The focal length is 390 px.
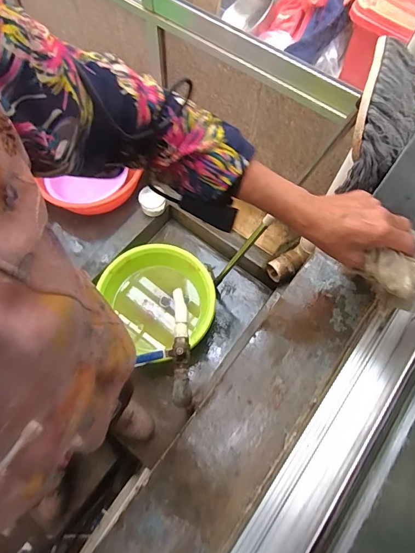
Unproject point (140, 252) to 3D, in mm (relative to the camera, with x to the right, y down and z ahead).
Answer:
(-245, -91, 1410)

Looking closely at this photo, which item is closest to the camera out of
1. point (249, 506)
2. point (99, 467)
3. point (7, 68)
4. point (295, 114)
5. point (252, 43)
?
point (7, 68)

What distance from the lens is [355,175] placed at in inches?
21.77

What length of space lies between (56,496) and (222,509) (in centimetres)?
79.8

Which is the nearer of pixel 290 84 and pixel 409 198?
pixel 409 198

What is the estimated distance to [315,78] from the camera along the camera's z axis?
2.995ft

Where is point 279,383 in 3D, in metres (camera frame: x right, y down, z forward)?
(0.098, 0.144, 0.544)

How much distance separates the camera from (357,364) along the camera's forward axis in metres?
0.535

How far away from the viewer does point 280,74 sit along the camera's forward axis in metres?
0.957

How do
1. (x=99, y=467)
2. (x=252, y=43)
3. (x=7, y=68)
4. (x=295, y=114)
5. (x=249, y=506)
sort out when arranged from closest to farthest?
(x=7, y=68) → (x=249, y=506) → (x=252, y=43) → (x=295, y=114) → (x=99, y=467)

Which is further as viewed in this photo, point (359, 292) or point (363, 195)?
point (359, 292)

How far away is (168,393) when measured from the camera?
4.381ft

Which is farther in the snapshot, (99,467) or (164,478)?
(99,467)

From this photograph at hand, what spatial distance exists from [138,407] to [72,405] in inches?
36.12

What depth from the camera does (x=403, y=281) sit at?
0.422m

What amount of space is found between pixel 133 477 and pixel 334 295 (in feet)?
3.123

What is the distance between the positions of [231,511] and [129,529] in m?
0.123

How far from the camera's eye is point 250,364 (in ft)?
1.867

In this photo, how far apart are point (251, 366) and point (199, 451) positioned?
0.129 meters

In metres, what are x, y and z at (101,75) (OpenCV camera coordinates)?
(-0.085, -0.163, 0.300)

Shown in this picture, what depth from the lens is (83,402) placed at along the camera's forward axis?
1.125 feet

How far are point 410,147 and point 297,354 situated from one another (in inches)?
12.22

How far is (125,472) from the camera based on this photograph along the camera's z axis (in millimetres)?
1238
